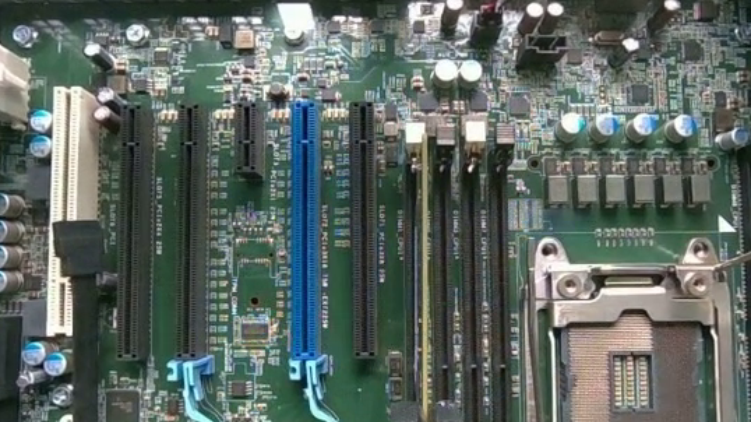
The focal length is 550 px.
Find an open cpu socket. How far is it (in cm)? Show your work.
Location: (634, 376)
Opposite edges: (533, 382), (733, 367)
Apparent size = sqrt((733 - 533)**2 + (382 - 367)**2) = 201 px
Real size ~ 7.4 cm
Distance = focal length * real size / apparent size = 550 * 7.4 / 201 = 20.2 cm
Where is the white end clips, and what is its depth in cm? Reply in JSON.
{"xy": [413, 133], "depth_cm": 18.6}
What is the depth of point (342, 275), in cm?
20.3
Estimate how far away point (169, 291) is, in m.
0.20
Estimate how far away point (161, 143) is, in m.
0.20
